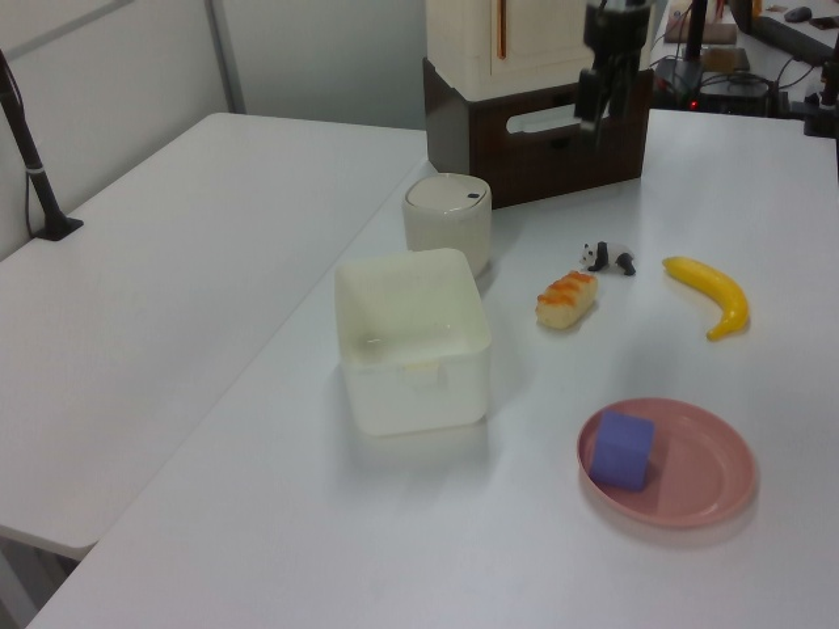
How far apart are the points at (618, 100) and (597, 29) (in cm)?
14.5
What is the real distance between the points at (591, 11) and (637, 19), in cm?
5.4
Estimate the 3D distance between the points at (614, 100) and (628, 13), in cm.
14.7
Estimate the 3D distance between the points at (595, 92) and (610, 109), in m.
0.14
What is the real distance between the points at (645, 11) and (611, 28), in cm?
4.6
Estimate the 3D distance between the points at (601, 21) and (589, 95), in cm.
8.2
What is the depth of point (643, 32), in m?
0.93
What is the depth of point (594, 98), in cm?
94.6
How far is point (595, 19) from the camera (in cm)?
92.6
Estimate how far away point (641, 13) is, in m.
0.92
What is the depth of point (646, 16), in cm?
92.4
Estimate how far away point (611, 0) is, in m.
0.90
